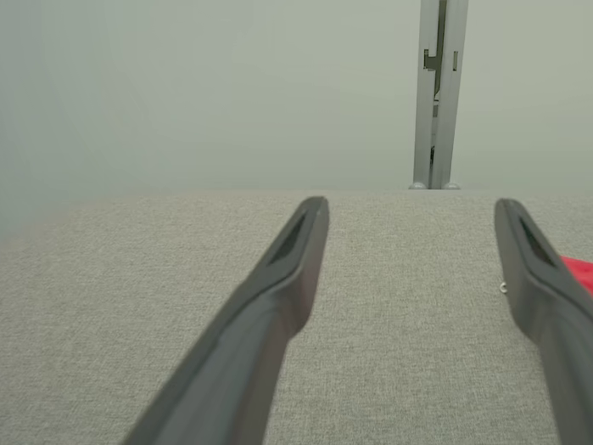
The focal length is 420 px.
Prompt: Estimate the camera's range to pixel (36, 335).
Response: 13.9 in.

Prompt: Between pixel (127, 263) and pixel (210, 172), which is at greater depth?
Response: Looks like pixel (210, 172).

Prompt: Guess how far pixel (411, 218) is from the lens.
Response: 17.2 in or so.

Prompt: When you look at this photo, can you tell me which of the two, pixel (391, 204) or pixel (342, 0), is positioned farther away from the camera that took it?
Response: That would be pixel (342, 0).

